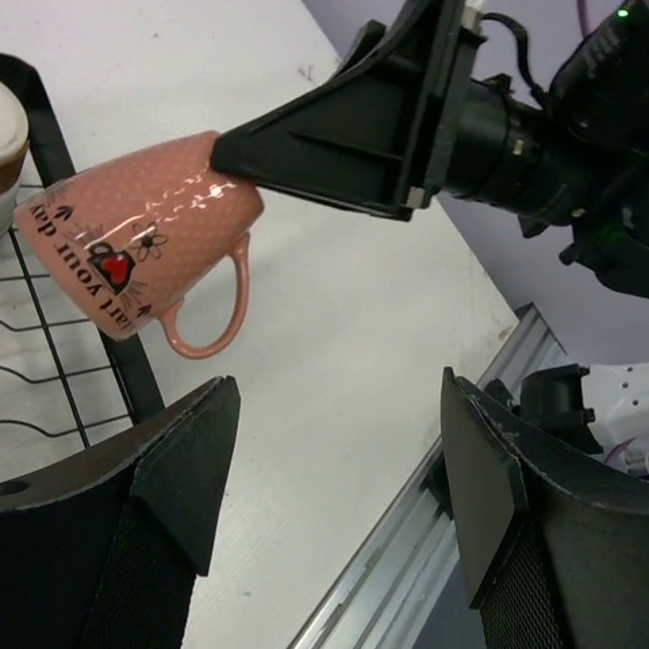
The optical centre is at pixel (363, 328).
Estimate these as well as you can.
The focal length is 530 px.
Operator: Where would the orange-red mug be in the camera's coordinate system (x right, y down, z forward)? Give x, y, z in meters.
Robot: (-0.092, -0.037, 0.205)
